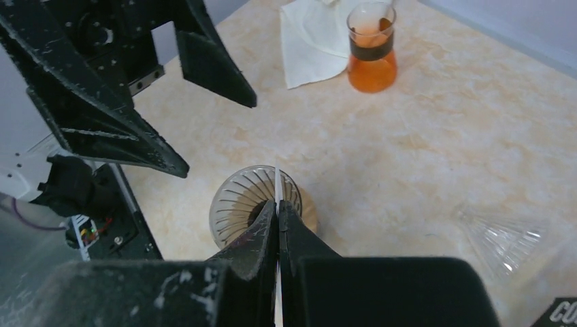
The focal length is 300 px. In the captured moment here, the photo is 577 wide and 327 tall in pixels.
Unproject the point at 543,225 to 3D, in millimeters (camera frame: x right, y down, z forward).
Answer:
(340, 79, 387)

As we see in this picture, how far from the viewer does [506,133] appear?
0.448 m

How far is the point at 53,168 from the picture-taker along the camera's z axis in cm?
46.5

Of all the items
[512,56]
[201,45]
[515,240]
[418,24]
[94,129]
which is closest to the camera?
[94,129]

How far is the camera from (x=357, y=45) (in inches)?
18.42

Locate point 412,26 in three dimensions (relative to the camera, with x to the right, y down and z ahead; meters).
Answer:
(0.247, -0.275, 0.581)

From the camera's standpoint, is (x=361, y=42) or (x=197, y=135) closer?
(x=361, y=42)

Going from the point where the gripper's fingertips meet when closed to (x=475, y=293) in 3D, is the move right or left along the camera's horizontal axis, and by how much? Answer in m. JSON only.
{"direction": "right", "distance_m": 0.024}

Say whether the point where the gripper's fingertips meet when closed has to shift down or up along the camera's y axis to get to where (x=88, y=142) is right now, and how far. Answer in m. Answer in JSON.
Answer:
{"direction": "up", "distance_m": 0.036}

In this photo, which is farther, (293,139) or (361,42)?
(293,139)

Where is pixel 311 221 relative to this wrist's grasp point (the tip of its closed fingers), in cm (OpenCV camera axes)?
(3.2, 4.8, 21.2)

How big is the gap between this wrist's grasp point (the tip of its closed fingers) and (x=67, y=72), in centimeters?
13.0

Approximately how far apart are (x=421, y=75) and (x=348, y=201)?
270mm

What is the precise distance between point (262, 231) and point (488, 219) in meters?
0.424

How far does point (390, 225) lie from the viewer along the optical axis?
1.433ft

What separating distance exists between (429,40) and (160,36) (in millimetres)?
613

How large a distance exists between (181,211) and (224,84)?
0.364 m

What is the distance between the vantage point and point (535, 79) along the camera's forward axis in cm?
47.2

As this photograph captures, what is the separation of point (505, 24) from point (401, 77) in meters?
0.198

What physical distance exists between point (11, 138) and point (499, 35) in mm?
1060

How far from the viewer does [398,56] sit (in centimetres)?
56.0

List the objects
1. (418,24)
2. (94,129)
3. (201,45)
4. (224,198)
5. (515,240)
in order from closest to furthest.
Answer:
(94,129), (201,45), (224,198), (515,240), (418,24)

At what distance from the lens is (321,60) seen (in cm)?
60.1

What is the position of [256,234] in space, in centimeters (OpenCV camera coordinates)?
(-1.1, 2.3, 9.7)

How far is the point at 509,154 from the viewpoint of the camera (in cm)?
43.4

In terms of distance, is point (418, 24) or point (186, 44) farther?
point (418, 24)

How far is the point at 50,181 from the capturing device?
45.7cm
